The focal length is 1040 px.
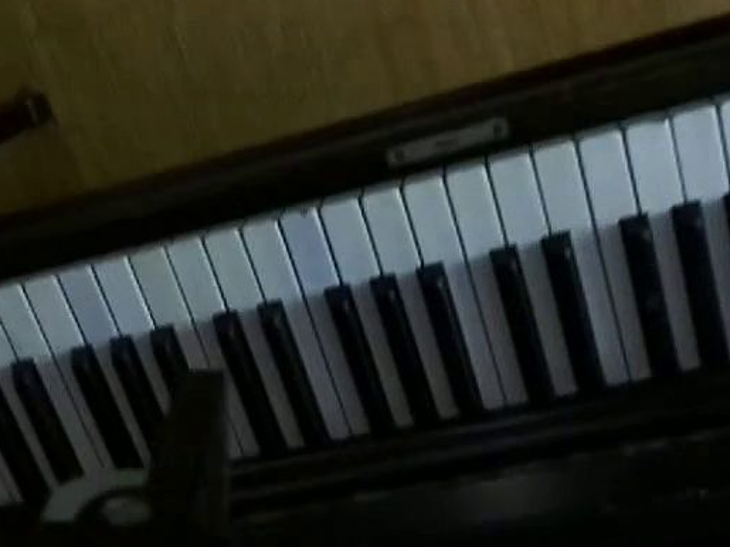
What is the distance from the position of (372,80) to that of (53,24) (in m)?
0.432

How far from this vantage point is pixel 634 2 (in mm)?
1269

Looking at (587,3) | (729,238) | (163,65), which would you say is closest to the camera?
(729,238)

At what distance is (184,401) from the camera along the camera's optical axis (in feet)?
0.476

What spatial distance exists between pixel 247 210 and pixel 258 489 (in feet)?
0.562

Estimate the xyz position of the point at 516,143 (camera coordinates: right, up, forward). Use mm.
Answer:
(80, 69, 563)

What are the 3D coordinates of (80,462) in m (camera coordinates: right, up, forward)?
(-0.183, -0.122, 0.655)

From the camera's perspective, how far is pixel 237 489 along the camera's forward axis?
2.071 feet

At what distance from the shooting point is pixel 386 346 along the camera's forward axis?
60.2cm

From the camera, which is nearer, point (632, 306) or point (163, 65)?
point (632, 306)

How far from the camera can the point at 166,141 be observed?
55.48 inches

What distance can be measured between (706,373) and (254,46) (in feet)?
2.963

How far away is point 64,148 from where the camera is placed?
1.430m

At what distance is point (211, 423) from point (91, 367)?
1.683ft

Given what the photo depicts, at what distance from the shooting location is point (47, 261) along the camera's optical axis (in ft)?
2.018

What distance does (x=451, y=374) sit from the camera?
0.605m

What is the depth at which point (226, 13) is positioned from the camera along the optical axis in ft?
4.384

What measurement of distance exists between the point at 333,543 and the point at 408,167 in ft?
0.706

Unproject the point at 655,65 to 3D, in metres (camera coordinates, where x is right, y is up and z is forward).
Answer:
(0.152, 0.109, 0.561)

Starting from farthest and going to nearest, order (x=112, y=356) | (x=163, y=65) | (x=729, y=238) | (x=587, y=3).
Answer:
1. (x=163, y=65)
2. (x=587, y=3)
3. (x=112, y=356)
4. (x=729, y=238)

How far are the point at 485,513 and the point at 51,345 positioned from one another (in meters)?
0.279

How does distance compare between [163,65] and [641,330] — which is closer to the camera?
[641,330]

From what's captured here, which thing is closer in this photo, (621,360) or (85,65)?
(621,360)
